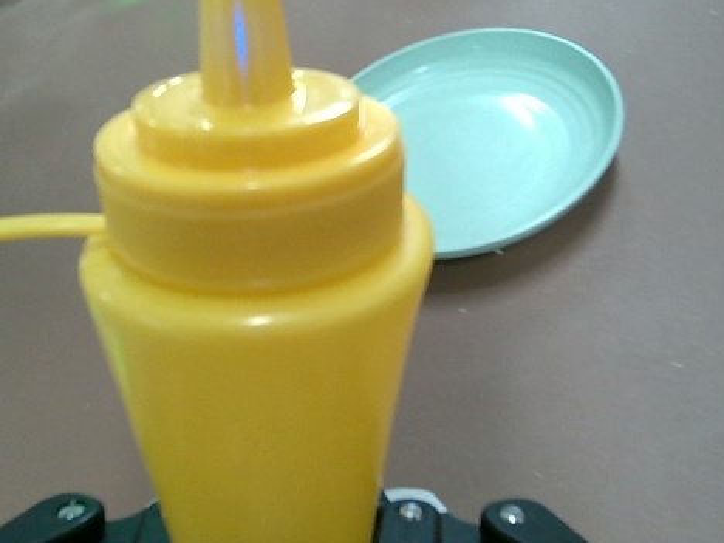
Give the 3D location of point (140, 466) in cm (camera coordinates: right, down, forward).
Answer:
(-12.0, 10.5, 32.4)

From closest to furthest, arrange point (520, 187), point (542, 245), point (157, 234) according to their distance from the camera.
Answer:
point (157, 234) → point (542, 245) → point (520, 187)

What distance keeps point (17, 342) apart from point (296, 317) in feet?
1.38

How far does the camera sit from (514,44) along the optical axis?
1.343ft

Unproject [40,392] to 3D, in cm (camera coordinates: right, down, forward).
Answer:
(-20.4, 7.7, 37.7)

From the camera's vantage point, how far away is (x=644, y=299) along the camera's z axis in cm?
29.6

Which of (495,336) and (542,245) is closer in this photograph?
(495,336)

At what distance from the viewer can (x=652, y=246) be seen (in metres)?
0.31

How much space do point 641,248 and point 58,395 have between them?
0.35 metres

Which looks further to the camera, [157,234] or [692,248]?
[692,248]

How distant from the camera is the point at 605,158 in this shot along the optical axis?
32.2cm

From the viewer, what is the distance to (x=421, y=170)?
38.6 centimetres

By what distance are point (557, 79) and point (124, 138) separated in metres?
0.38

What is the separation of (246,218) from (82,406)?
0.35 meters

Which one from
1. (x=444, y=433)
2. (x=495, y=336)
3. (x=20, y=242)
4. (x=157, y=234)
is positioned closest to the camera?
(x=157, y=234)

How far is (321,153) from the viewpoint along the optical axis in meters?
0.06

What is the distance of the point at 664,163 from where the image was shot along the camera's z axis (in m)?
0.34

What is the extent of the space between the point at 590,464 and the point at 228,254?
24.2cm

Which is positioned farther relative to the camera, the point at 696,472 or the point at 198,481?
the point at 696,472

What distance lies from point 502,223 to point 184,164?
0.29m

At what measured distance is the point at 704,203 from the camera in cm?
31.7

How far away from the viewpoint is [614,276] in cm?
30.8

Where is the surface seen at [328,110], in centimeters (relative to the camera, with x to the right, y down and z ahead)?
(-0.4, -1.8, 6.5)
